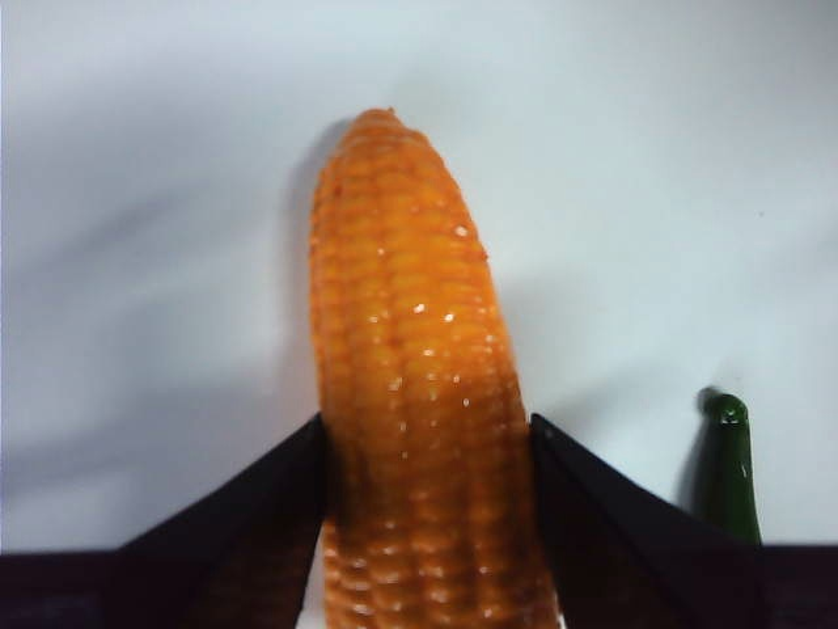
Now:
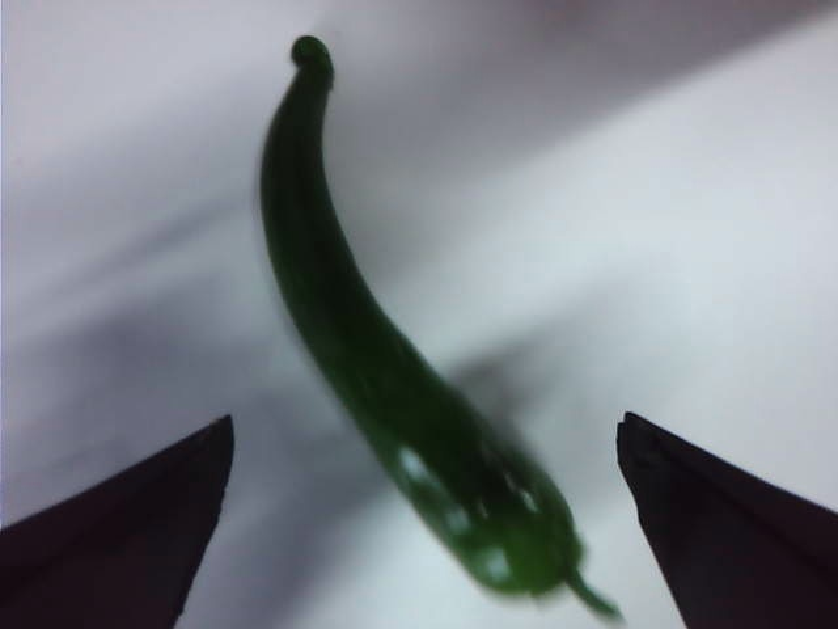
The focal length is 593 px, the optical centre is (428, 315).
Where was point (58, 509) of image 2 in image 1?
on the gripper
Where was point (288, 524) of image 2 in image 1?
out of view
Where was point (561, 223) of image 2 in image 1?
out of view
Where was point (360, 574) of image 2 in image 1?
out of view
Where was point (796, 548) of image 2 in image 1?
on the gripper
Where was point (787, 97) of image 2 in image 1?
out of view
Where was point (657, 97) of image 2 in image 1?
out of view
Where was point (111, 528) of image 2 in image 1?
on the gripper
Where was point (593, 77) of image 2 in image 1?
out of view
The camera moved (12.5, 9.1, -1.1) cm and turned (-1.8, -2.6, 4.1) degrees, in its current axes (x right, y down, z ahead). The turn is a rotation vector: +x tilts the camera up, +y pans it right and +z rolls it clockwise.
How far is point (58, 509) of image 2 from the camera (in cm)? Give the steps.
Same point in image 1: it moves with the camera, so can't triangulate
Estimated depth ≈ 9.0 cm
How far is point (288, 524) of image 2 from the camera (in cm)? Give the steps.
Same point in image 1: out of view, so can't triangulate
Estimated depth ≈ 17.5 cm
